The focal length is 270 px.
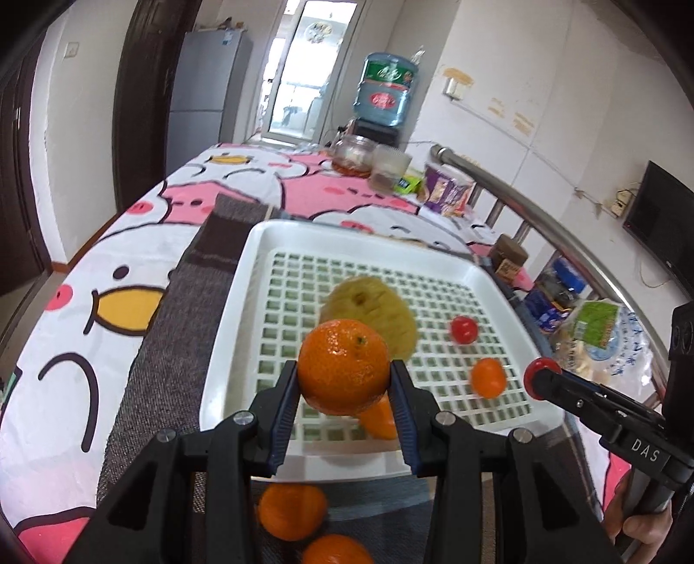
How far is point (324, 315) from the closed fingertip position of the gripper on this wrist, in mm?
48

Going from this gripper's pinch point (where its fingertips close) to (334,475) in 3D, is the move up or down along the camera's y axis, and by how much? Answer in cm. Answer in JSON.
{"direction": "down", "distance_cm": 5.7}

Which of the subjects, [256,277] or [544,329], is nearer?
[256,277]

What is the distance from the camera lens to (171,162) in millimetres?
1775

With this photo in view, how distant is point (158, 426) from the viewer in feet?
0.422

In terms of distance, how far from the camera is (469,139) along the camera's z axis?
39.95 inches

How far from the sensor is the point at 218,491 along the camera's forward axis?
0.046m

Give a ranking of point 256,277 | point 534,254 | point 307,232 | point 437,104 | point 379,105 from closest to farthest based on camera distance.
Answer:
1. point 256,277
2. point 307,232
3. point 437,104
4. point 379,105
5. point 534,254

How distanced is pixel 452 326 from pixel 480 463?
0.700 feet

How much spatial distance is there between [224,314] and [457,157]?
42.43 inches

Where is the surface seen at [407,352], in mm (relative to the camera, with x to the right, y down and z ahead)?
(41, 34, 165)

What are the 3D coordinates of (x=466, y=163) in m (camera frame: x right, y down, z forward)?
(0.466, -0.512, 0.836)

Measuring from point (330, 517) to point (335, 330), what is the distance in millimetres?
120

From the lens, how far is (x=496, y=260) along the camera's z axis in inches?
17.22

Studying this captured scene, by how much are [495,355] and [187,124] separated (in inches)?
97.74

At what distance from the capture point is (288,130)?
266.3cm

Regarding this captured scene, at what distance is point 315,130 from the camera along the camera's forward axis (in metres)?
2.482

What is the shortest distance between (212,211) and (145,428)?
0.977 feet

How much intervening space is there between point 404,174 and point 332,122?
225.0 cm

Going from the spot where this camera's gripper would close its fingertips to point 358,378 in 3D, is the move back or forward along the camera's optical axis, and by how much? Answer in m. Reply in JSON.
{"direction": "back", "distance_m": 0.029}

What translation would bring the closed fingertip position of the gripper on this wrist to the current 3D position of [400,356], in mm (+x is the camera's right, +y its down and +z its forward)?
(36, 2, 31)

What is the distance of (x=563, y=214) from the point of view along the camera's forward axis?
1.272 m

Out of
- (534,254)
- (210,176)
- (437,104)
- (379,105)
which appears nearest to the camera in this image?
(210,176)

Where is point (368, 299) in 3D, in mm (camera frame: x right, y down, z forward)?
(15, 0, 156)

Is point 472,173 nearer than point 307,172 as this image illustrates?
No

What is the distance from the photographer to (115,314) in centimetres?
17.9

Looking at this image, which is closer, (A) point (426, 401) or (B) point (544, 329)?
(A) point (426, 401)
